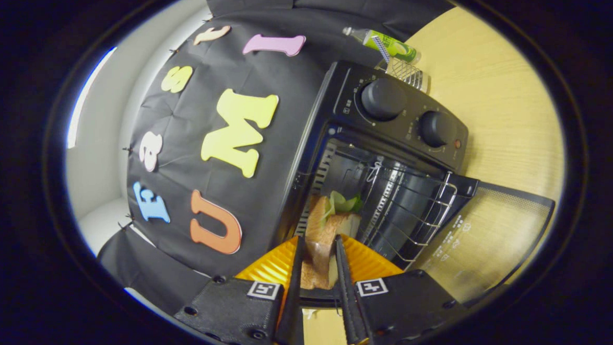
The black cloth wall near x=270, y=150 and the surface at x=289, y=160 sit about 81 mm from each other.
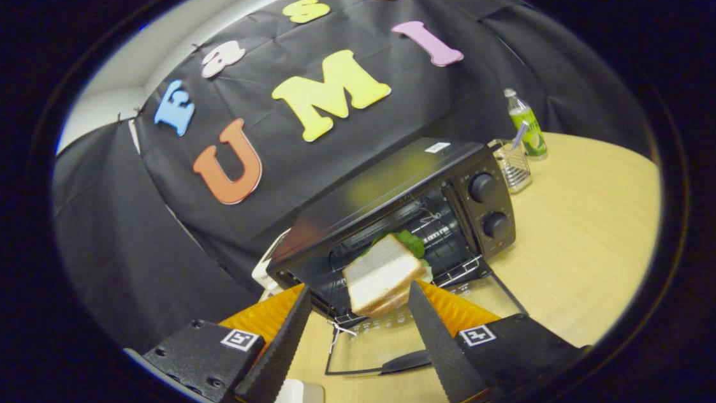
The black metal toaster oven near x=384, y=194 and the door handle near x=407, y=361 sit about 245 mm from each other.
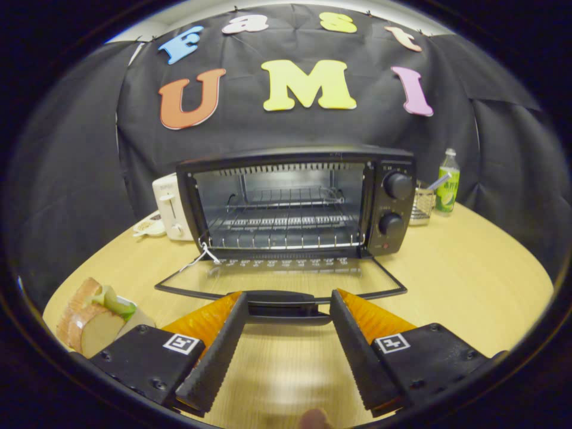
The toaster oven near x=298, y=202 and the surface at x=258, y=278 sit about 273 mm from each other.
